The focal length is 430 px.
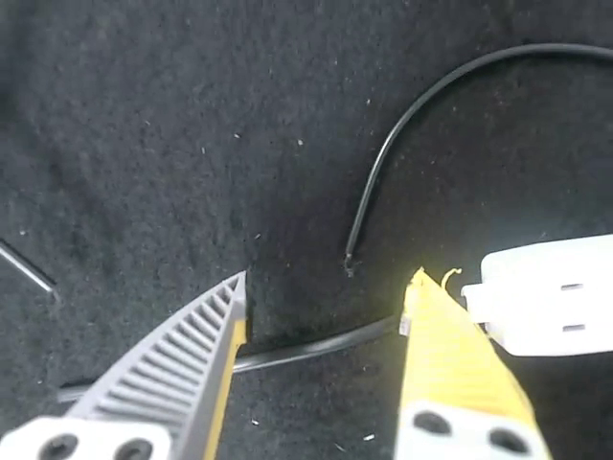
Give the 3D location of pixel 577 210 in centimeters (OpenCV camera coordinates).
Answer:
(8.9, -0.4, 13.8)

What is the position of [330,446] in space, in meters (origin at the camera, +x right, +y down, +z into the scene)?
(0.012, 0.075, 0.147)

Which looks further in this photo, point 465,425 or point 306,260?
point 306,260

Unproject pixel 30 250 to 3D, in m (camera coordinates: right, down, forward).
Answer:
(-0.085, 0.009, 0.140)

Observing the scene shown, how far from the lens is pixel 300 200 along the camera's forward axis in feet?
0.453

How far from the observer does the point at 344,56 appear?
13.4 cm

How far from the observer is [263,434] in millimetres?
146

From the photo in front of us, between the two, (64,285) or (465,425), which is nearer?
(465,425)

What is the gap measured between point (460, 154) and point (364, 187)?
3.1 centimetres

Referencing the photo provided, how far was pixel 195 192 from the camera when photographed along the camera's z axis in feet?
0.452

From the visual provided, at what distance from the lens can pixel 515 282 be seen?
126 mm

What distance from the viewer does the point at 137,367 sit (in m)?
0.090

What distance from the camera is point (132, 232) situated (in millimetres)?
139

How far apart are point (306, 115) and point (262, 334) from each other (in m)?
0.072

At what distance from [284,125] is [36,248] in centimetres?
8.9

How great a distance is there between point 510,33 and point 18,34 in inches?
5.92

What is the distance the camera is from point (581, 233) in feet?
0.455

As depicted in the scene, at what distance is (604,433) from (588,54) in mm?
124

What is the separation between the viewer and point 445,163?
0.449 ft

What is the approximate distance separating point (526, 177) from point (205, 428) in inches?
4.62
